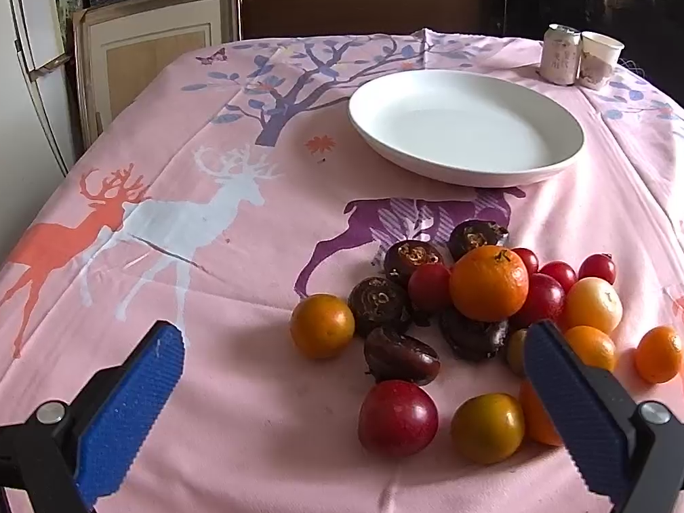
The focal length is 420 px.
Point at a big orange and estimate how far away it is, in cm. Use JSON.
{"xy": [488, 282], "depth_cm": 21.5}
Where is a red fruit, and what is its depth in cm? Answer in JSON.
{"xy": [398, 416], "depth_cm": 17.4}
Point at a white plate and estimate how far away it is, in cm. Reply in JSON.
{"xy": [451, 125], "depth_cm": 46.2}
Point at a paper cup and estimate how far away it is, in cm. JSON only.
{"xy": [601, 52], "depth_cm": 54.4}
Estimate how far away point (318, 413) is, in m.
0.210
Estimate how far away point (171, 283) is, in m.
0.283
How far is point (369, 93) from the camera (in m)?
0.471
